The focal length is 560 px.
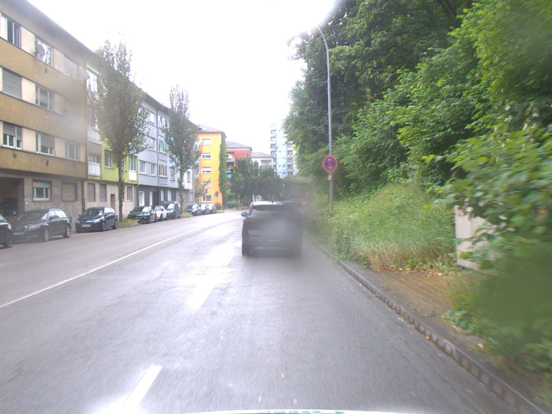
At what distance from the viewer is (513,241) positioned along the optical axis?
5022 millimetres

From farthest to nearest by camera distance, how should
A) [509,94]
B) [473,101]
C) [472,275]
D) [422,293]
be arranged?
[473,101] > [509,94] > [422,293] > [472,275]

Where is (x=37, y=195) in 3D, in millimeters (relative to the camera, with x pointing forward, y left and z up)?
(36188, 15557, 702)

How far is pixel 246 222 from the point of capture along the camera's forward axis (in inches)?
624

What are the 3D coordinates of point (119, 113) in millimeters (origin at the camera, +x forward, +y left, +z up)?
(41710, 11740, 6676)

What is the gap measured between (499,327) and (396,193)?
1676 centimetres

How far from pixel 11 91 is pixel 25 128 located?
7.90ft

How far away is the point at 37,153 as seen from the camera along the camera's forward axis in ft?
115

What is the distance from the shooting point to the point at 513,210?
5.04m

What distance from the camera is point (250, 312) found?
26.8ft

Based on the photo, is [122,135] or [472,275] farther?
[122,135]

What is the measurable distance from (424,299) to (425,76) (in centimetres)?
1093

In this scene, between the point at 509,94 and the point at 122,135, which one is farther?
the point at 122,135

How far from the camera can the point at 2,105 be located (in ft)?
101

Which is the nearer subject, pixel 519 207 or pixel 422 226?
pixel 519 207

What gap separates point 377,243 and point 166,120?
56.2m

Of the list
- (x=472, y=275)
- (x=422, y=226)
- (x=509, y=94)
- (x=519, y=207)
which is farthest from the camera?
(x=422, y=226)

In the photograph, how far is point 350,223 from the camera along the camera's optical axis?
1818 cm

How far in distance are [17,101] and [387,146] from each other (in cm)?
2158

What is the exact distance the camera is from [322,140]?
118 feet

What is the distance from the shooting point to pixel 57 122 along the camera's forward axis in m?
38.5

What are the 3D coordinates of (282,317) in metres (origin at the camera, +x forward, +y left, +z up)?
(7.81, -0.08, -1.48)

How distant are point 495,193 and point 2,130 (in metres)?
31.6
